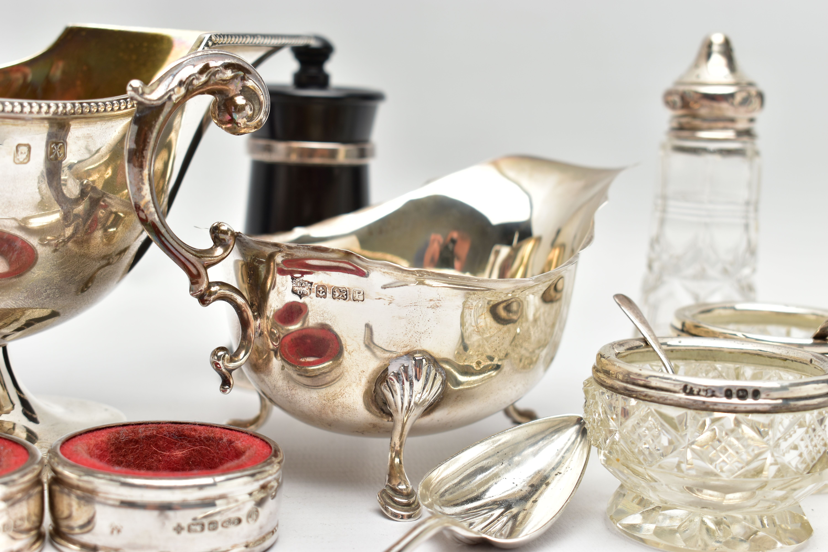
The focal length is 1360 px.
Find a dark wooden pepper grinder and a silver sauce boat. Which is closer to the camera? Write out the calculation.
Dark wooden pepper grinder: at (310, 150), depth ≈ 50.4 cm
Silver sauce boat: at (389, 290), depth ≈ 35.8 cm
Compare the depths: 35.8 < 50.4
Closer: silver sauce boat
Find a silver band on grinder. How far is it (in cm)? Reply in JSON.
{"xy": [309, 151], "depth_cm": 50.4}
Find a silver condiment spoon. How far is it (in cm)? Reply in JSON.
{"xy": [643, 328], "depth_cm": 36.7}
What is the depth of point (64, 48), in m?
0.456
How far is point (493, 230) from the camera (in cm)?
45.6
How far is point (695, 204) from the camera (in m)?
0.531
